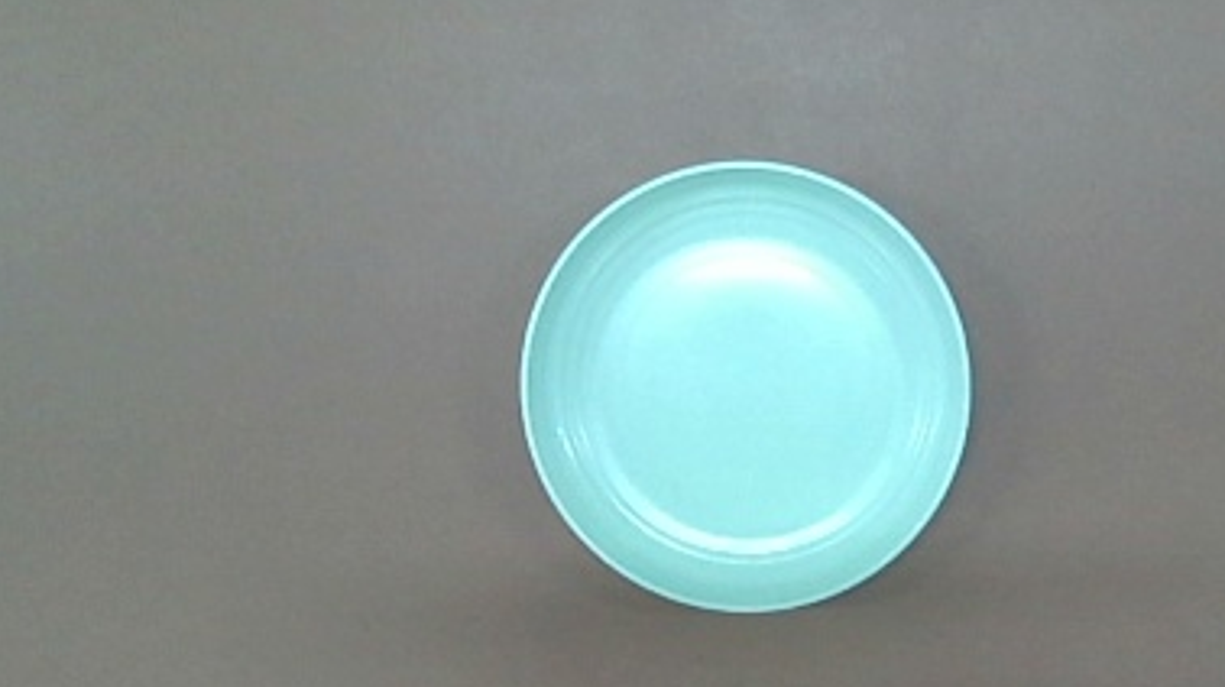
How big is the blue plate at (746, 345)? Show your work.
Physical size ≈ 19.6 cm
Edge pixels: (745, 163), (745, 610)
Size in the image = 610 - 163 = 447 px
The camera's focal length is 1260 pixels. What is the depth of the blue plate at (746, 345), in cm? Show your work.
Distance = focal length · physical size / size in the image = 1260 · 19.6 / 447 = 55.2 cm
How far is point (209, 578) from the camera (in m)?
0.595
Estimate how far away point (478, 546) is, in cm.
58.9
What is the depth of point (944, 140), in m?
0.553
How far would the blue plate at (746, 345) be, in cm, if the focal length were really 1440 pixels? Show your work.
Distance = focal length · physical size / size in the image = 1440 · 19.6 / 447 = 63.1 cm
